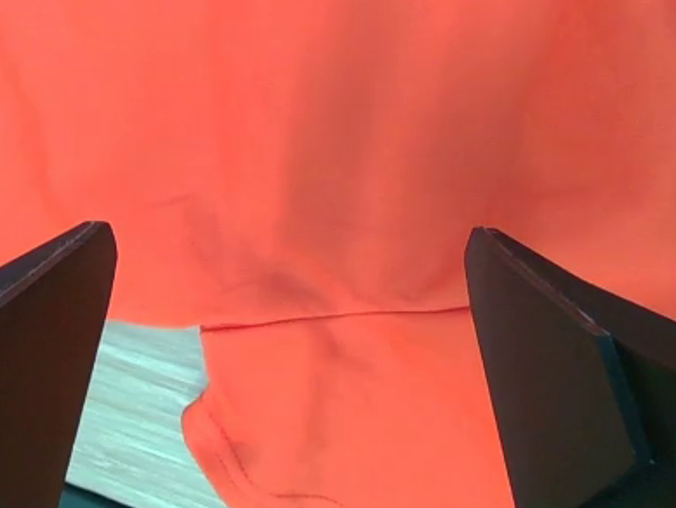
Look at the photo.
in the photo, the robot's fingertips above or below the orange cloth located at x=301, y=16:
below
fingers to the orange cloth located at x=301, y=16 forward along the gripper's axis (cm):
12
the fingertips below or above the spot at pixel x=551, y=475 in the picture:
above
